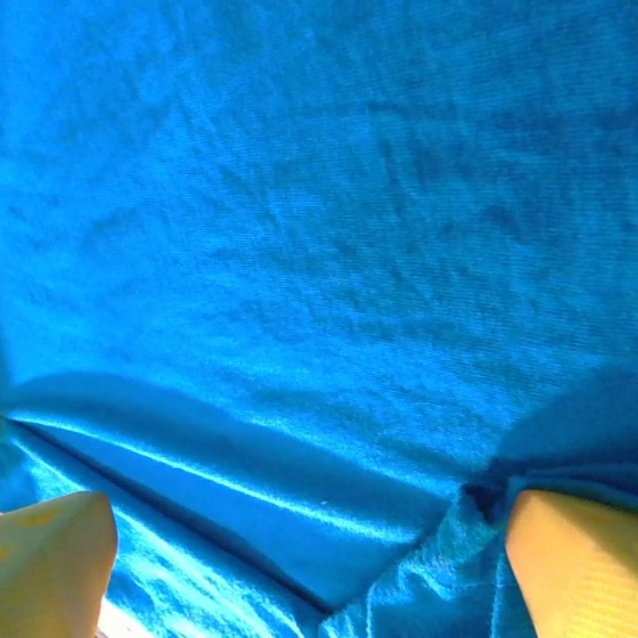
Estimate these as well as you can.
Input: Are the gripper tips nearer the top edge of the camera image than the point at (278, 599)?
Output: Yes
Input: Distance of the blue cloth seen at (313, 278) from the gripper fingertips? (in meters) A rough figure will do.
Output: About 0.05 m
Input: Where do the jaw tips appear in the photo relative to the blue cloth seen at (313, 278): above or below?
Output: Below
